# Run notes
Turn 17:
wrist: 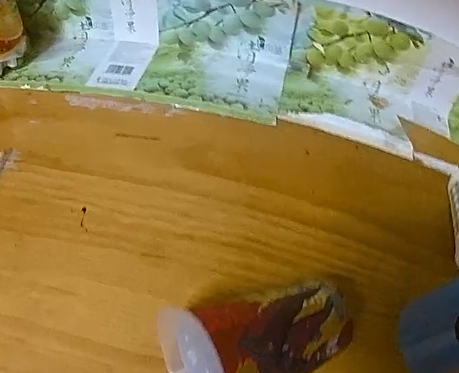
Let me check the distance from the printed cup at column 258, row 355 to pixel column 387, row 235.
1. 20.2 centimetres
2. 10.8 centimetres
1
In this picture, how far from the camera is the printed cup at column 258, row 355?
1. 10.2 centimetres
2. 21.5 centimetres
2
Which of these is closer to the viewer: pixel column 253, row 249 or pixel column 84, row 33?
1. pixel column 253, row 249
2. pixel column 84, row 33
1
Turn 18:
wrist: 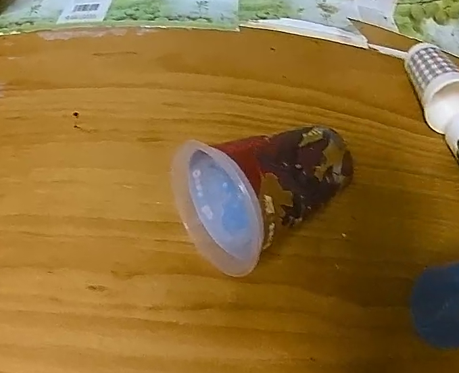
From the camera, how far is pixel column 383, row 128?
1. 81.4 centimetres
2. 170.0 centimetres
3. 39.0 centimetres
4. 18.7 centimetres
3
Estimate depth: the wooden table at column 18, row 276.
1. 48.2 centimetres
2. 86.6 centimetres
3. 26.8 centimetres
3
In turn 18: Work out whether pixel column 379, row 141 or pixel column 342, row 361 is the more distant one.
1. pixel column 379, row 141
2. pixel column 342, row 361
1
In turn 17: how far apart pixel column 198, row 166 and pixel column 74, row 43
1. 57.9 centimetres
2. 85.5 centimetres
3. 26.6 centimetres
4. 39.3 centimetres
3
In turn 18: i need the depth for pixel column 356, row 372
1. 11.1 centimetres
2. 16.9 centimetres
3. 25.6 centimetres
3
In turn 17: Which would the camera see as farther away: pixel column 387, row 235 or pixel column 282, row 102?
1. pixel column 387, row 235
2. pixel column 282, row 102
2
